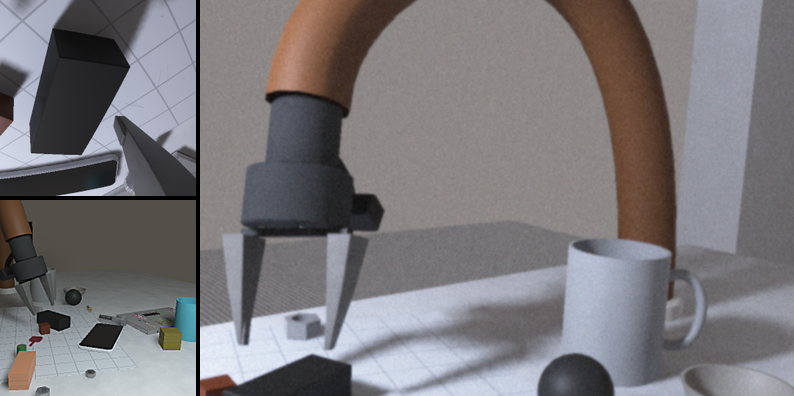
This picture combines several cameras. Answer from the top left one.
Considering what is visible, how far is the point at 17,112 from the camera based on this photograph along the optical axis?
0.17 metres

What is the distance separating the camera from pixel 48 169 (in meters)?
0.23

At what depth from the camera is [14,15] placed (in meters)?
0.12

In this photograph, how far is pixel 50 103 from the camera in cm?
13.0

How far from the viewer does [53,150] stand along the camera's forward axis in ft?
0.54

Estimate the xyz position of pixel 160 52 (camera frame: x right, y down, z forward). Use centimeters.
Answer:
(4.6, -3.3, 16.4)

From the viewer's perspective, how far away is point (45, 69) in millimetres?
136

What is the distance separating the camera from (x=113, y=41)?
143 mm

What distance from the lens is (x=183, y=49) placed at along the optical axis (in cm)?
16.7

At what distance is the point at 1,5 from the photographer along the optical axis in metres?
0.11
